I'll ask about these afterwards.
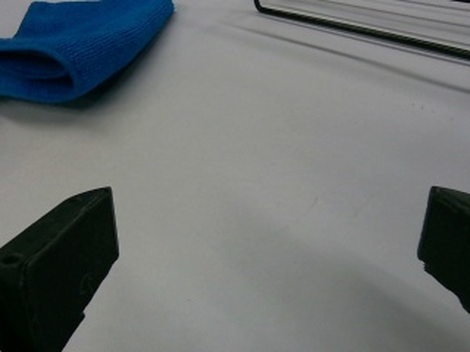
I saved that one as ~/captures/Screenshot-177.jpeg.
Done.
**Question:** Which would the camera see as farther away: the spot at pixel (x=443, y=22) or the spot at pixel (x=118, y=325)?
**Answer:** spot at pixel (x=443, y=22)

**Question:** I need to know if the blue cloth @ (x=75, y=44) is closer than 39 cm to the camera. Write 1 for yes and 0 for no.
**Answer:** 1

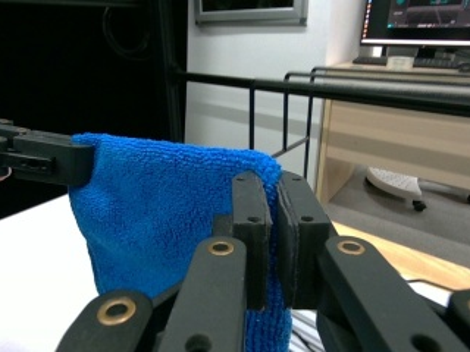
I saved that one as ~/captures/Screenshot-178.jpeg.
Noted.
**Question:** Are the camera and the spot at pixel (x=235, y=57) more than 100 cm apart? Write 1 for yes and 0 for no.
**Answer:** 1

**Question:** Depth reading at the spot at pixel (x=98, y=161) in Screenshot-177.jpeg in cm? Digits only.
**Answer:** 20.1

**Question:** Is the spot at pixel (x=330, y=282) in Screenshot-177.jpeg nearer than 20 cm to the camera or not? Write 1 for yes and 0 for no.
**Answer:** 1

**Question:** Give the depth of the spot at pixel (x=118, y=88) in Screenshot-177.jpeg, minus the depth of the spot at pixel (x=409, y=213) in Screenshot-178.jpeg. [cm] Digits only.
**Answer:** -142.3

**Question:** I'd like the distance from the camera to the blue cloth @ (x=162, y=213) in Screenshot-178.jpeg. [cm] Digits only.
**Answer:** 16.3

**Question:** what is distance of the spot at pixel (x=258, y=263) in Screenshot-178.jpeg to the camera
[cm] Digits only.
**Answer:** 7.6

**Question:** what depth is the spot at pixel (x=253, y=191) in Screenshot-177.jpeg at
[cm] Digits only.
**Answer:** 16.2

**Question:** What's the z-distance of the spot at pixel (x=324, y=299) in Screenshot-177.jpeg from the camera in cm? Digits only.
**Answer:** 12.4

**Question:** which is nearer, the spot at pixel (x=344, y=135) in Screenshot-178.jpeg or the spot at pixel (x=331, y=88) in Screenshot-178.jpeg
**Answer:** spot at pixel (x=331, y=88) in Screenshot-178.jpeg

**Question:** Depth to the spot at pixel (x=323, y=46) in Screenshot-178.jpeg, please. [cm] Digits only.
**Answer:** 135.7

